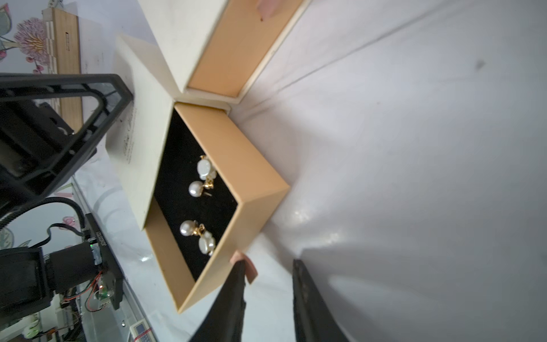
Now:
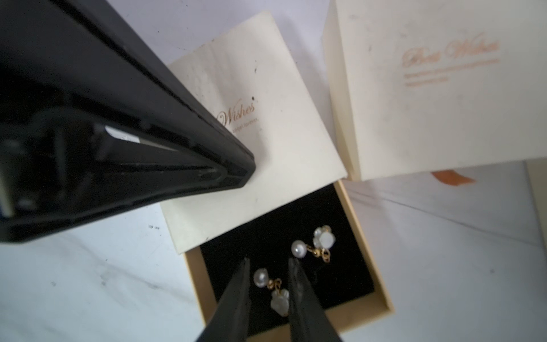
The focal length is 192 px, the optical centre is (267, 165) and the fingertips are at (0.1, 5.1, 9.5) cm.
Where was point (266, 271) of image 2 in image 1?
[192, 222]
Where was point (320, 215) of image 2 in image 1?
[188, 149]
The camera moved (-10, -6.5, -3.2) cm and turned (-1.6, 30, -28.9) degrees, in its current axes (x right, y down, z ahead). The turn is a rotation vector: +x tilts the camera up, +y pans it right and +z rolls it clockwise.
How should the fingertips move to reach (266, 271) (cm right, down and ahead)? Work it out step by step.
Same point in image 1: (192, 222)
Lens distortion: small
Corrected for the turn = (192, 222) rotated by (1.6, -30, 28.9) degrees = (0, 145)
Disparity in x = 0 − 266 = -266 px
Pixels from centre = 0 − 267 = -267 px
Depth = (focal length × move right − pixels from centre × move ahead) / disparity = (192 × (-10) − (-267) × (-3.2)) / (-266) = (-1920 − 854.4) / (-266) = -2774.4 / (-266) = 10.4 cm
Right of the camera ≈ -0.1 cm
Down from the camera ≈ 5.4 cm
Offset = (right, down, depth) − fingertips = (-0.1, 5.4, 10.4) − (0.1, 5.1, 9.5) = (-0.2, 0.3, 0.9) cm
Is that point where the fingertips would close? maybe
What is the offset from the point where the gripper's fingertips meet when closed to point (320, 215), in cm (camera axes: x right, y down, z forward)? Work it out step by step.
Same point in image 1: (188, 149)
Lens distortion: small
Corrected for the turn = (188, 149) rotated by (1.6, -30, 28.9) degrees = (57, 48)
Disparity in x = 57 − 320 = -263 px
Pixels from centre = 57 − 267 = -210 px
Depth = (focal length × move right − pixels from centre × move ahead) / disparity = (192 × (-10) − (-210) × (-3.2)) / (-263) = (-1920 − 672) / (-263) = -2592 / (-263) = 9.9 cm
Right of the camera ≈ 2.7 cm
Down from the camera ≈ 2.4 cm
Offset = (right, down, depth) − fingertips = (2.7, 2.4, 9.9) − (0.1, 5.1, 9.5) = (2.6, -2.7, 0.4) cm
Is that point where the fingertips would close? no
